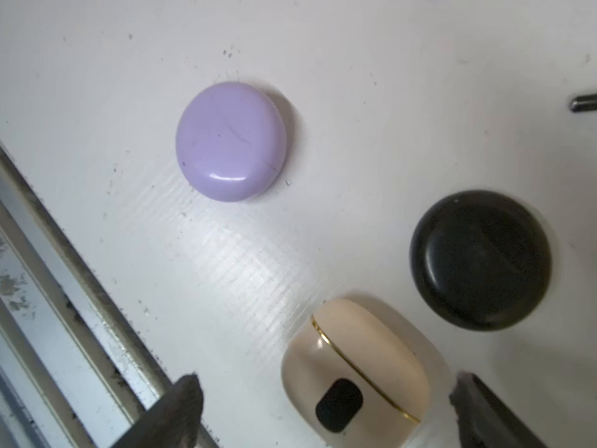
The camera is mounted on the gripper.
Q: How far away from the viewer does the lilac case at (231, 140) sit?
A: Roughly 13.5 centimeters.
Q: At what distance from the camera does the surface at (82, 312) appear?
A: 17.1 centimeters from the camera.
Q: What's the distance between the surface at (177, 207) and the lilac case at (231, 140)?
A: They're about 4.9 centimeters apart.
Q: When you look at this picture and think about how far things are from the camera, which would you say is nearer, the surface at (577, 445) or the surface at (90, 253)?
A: The surface at (577, 445), I think.
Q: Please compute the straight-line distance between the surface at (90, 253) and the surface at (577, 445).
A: That's roughly 22.8 centimeters.
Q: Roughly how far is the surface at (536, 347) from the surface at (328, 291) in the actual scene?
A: Looks like 8.5 centimeters.
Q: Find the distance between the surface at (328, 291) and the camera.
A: About 14.3 centimeters from the camera.
